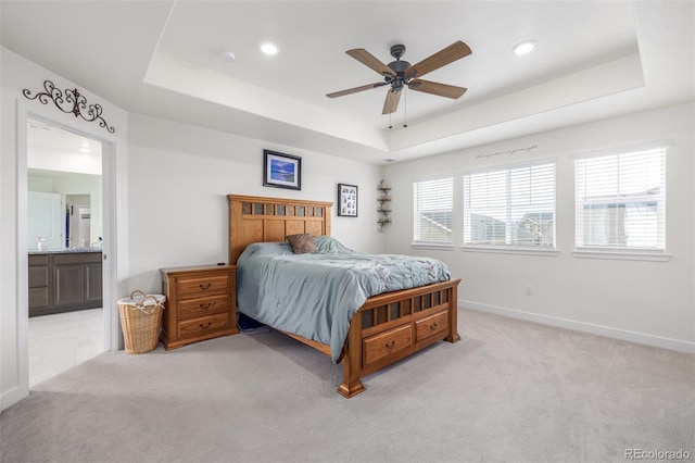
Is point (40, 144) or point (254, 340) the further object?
point (40, 144)

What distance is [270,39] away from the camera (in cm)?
256

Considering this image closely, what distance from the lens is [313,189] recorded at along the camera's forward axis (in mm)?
4977

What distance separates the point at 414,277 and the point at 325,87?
2272 millimetres

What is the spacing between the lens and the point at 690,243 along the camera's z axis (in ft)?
10.0

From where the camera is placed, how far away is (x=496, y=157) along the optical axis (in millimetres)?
4457

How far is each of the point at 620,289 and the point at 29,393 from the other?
18.2 feet

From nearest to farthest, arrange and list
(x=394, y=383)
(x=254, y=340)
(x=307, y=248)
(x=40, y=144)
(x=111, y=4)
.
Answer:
(x=111, y=4) → (x=394, y=383) → (x=254, y=340) → (x=307, y=248) → (x=40, y=144)

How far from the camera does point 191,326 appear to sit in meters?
3.26

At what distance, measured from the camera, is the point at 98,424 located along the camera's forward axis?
1909 mm

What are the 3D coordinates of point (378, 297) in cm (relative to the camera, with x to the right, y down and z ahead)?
(26, 54, 254)

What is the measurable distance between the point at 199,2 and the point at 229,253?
8.83 ft

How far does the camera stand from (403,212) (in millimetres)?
5762

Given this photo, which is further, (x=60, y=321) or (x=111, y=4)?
(x=60, y=321)

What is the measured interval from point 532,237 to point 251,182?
3917mm

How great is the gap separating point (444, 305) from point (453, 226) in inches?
81.1

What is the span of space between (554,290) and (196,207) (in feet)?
15.2

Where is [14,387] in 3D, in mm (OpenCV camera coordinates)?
(-2324, 1088, 2141)

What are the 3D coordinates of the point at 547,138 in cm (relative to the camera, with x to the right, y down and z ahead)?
(259, -120, 397)

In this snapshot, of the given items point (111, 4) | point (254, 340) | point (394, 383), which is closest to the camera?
point (111, 4)

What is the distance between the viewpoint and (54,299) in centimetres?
443

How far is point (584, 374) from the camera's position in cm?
257
